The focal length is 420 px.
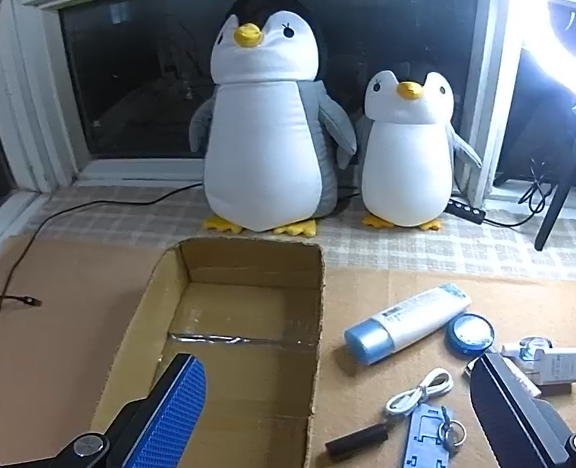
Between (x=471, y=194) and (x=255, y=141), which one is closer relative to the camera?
(x=255, y=141)

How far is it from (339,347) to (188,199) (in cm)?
35.3

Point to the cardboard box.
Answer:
(155, 333)

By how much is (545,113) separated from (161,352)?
0.583m

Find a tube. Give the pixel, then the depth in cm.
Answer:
(406, 322), 38.7 cm

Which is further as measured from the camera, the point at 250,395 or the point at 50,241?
the point at 50,241

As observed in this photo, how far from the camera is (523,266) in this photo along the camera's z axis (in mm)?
476

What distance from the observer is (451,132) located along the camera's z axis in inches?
19.01

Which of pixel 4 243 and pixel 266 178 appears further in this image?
pixel 4 243

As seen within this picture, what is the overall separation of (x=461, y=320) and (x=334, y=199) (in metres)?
0.236

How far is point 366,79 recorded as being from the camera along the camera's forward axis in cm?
55.8

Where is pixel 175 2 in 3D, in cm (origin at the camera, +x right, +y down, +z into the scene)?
(-17.1, -33.4, 53.1)

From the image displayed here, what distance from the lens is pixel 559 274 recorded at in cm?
45.7

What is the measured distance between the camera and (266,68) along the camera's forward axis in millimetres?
449

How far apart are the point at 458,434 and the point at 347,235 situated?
0.979ft

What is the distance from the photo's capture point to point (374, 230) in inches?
21.75

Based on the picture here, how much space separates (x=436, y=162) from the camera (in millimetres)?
484

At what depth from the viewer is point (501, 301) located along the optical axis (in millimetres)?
431

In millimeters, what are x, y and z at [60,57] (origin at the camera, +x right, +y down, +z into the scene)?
(-392, -296, 592)
